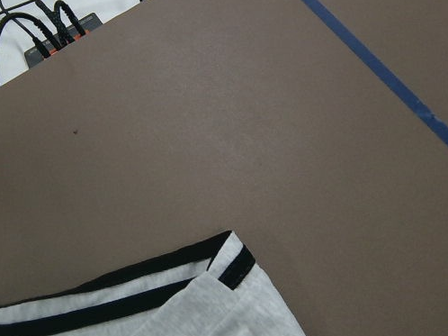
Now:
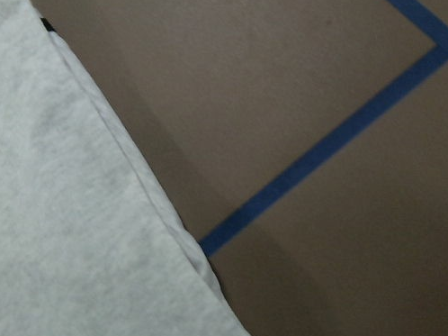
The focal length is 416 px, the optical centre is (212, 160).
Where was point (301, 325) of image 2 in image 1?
out of view
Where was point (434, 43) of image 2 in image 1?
out of view
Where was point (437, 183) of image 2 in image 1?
out of view
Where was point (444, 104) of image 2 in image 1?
out of view
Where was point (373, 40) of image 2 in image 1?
out of view
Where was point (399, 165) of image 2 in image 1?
out of view
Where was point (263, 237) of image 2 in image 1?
out of view
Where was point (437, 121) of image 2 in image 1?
out of view
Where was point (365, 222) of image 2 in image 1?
out of view
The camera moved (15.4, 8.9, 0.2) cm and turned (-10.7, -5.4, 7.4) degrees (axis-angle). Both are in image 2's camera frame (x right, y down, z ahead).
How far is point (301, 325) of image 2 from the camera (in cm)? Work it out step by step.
In image 1: out of view, so can't triangulate
Depth by eye ≈ 20.1 cm
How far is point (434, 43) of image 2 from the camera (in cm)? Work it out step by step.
In image 1: out of view, so can't triangulate
Depth by eye ≈ 20.7 cm
